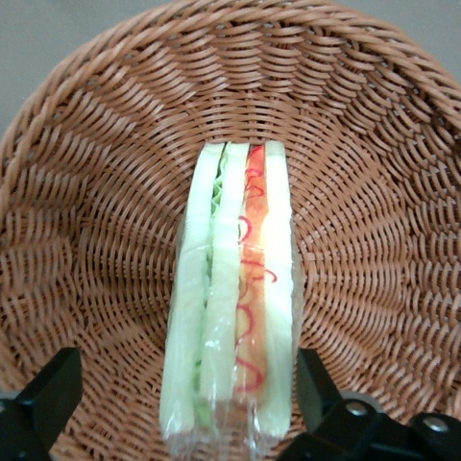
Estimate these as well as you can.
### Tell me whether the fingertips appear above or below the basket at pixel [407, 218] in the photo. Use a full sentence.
The fingertips appear below the basket at pixel [407, 218] in the photo.

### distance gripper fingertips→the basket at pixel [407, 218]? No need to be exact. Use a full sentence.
The distance from the fingertips to the basket at pixel [407, 218] is 0.16 m.

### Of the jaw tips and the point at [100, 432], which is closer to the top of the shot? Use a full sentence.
The jaw tips are closer to the top edge than the point at [100, 432].

